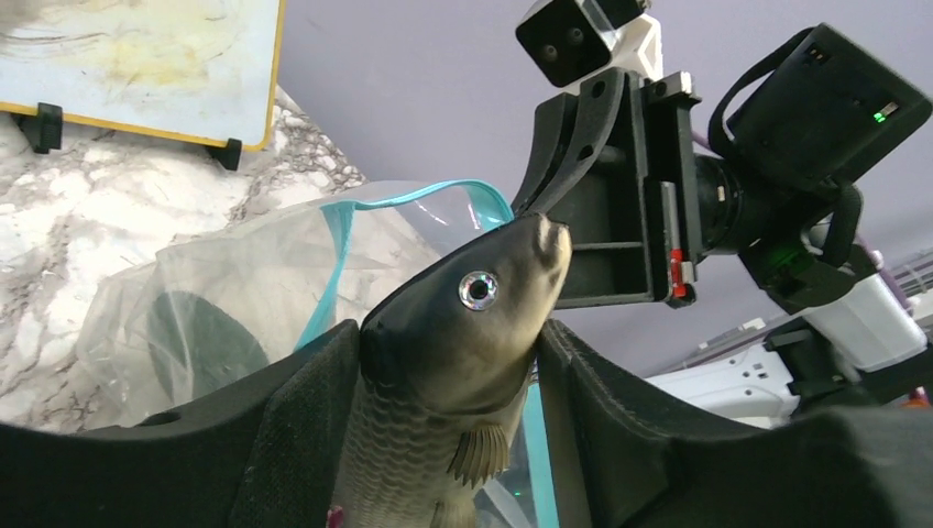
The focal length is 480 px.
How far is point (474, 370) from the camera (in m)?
0.123
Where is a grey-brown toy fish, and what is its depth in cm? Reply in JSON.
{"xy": [462, 363], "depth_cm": 12.3}
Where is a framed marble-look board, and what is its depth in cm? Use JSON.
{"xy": [132, 66], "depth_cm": 38.1}
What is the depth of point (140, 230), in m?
0.381
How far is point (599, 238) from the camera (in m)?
0.202
